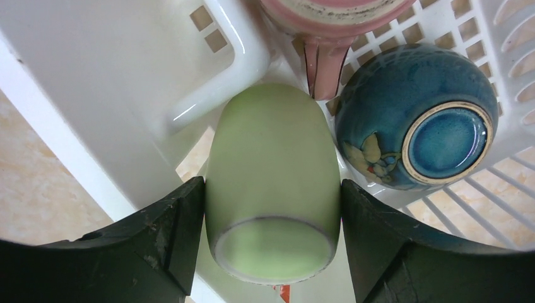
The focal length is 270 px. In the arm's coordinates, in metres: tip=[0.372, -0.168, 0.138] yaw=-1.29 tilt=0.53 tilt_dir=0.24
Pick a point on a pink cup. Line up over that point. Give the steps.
Pink cup: pixel (327, 21)
Where the gripper would land: (272, 186)
Error right in the image ~ 0.021 m
Error up in the image ~ 0.080 m
Image right, in the arm's axes = (cos(yaw), sin(yaw)) = (cos(-1.29), sin(-1.29)) = (0.277, -0.961)
Image up, in the arm's axes = (-sin(yaw), cos(yaw)) = (0.961, 0.277)
Move = error right * image right + error up * image up = 0.021 * (0.277, -0.961) + 0.080 * (0.961, 0.277) = (0.083, 0.002) m
Target = tip + move = (0.372, -0.168) + (0.083, 0.002) = (0.455, -0.166) m
Length of the move = sqrt(0.083**2 + 0.002**2) = 0.083 m
Lined up to begin with (within 0.02 m)? 0.083 >= 0.02, so no
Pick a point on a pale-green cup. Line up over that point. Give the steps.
Pale-green cup: pixel (274, 175)
Where the gripper would land: (272, 186)
Error right in the image ~ 0.001 m
Error up in the image ~ 0.016 m
Image right, in the arm's axes = (cos(yaw), sin(yaw)) = (cos(-1.29), sin(-1.29)) = (0.277, -0.961)
Image up, in the arm's axes = (-sin(yaw), cos(yaw)) = (0.961, 0.277)
Move = error right * image right + error up * image up = 0.001 * (0.277, -0.961) + 0.016 * (0.961, 0.277) = (0.016, 0.003) m
Target = tip + move = (0.372, -0.168) + (0.016, 0.003) = (0.388, -0.165) m
Length of the move = sqrt(0.016**2 + 0.003**2) = 0.016 m
Lined up to begin with (within 0.02 m)? 0.016 < 0.02, so yes
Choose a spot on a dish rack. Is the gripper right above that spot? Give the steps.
Dish rack: pixel (121, 108)
Where the gripper would land: (272, 186)
Error right in the image ~ -0.076 m
Error up in the image ~ 0.043 m
Image right, in the arm's axes = (cos(yaw), sin(yaw)) = (cos(-1.29), sin(-1.29)) = (0.277, -0.961)
Image up, in the arm's axes = (-sin(yaw), cos(yaw)) = (0.961, 0.277)
Move = error right * image right + error up * image up = -0.076 * (0.277, -0.961) + 0.043 * (0.961, 0.277) = (0.020, 0.085) m
Target = tip + move = (0.372, -0.168) + (0.020, 0.085) = (0.392, -0.083) m
Length of the move = sqrt(0.020**2 + 0.085**2) = 0.087 m
Lined up (within 0.02 m)? 0.087 >= 0.02, so no
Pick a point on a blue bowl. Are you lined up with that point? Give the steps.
Blue bowl: pixel (417, 115)
Where the gripper would land: (272, 186)
Error right in the image ~ 0.096 m
Error up in the image ~ 0.031 m
Image right, in the arm's axes = (cos(yaw), sin(yaw)) = (cos(-1.29), sin(-1.29)) = (0.277, -0.961)
Image up, in the arm's axes = (-sin(yaw), cos(yaw)) = (0.961, 0.277)
Move = error right * image right + error up * image up = 0.096 * (0.277, -0.961) + 0.031 * (0.961, 0.277) = (0.056, -0.084) m
Target = tip + move = (0.372, -0.168) + (0.056, -0.084) = (0.428, -0.252) m
Length of the move = sqrt(0.056**2 + (-0.084)**2) = 0.101 m
Lined up (within 0.02 m)? 0.101 >= 0.02, so no
